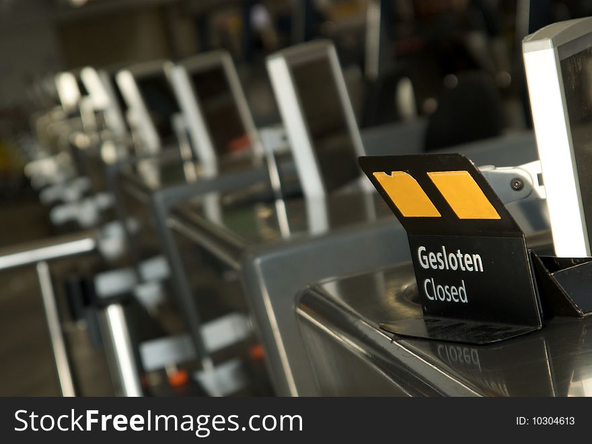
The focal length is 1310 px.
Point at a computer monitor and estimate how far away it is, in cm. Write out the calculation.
Position in the image: (317, 116)
Edge pixels: (299, 44), (336, 188)
Size in pixels = sqrt((336 - 299)**2 + (188 - 44)**2) = 149 px
Physical size ~ 29.2 cm
Distance = focal length * physical size / size in pixels = 1310 * 29.2 / 149 = 256.7 cm
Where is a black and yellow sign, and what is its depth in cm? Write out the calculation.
Position in the image: (459, 248)
Edge pixels: (410, 155), (503, 337)
Size in pixels = sqrt((503 - 410)**2 + (337 - 155)**2) = 204 px
Physical size ~ 23.6 cm
Distance = focal length * physical size / size in pixels = 1310 * 23.6 / 204 = 151.5 cm
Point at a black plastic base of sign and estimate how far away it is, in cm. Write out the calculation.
Position in the image: (456, 330)
Edge pixels: (379, 326), (539, 329)
Size in pixels = sqrt((539 - 379)**2 + (329 - 326)**2) = 160 px
Physical size ~ 18.5 cm
Distance = focal length * physical size / size in pixels = 1310 * 18.5 / 160 = 151.5 cm
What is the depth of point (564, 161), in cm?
144.3
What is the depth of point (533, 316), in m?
1.481
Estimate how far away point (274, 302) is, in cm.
208.6
